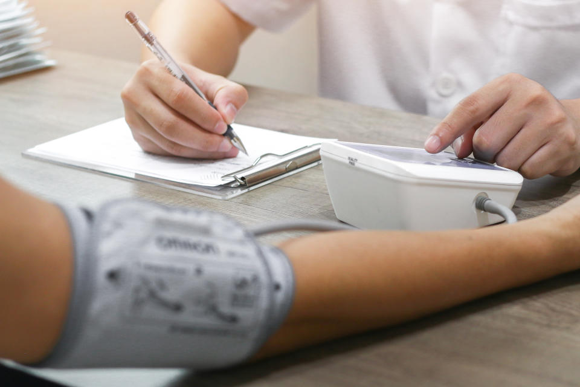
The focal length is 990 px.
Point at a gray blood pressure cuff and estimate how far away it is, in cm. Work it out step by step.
Location: (168, 290)
Opposite edges: (72, 292), (293, 286)
Span in pixels = sqrt((293 - 72)^2 + (292 - 286)^2) = 221 px
True span: about 12.6 cm
Depth = focal length * true span / span in pixels = 990 * 12.6 / 221 = 56.4 cm
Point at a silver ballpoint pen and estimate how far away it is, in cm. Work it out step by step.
Location: (174, 69)
Opposite edges: (126, 13), (247, 153)
Span in pixels = sqrt((247 - 126)^2 + (153 - 13)^2) = 185 px
True span: about 16.6 cm
Depth = focal length * true span / span in pixels = 990 * 16.6 / 185 = 88.8 cm
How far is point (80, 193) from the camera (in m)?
0.80
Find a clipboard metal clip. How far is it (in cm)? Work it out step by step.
Location: (275, 165)
Opposite edges: (223, 179), (319, 150)
Span in pixels = sqrt((319 - 223)^2 + (179 - 150)^2) = 100 px
True span: about 8.6 cm
Depth = focal length * true span / span in pixels = 990 * 8.6 / 100 = 85.1 cm
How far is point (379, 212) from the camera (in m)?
0.72
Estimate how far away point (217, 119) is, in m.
0.85
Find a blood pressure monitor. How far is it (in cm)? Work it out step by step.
Location: (412, 187)
Opposite edges: (325, 178), (516, 196)
Span in pixels = sqrt((516 - 325)^2 + (196 - 178)^2) = 192 px
True span: about 13.9 cm
Depth = focal length * true span / span in pixels = 990 * 13.9 / 192 = 71.7 cm
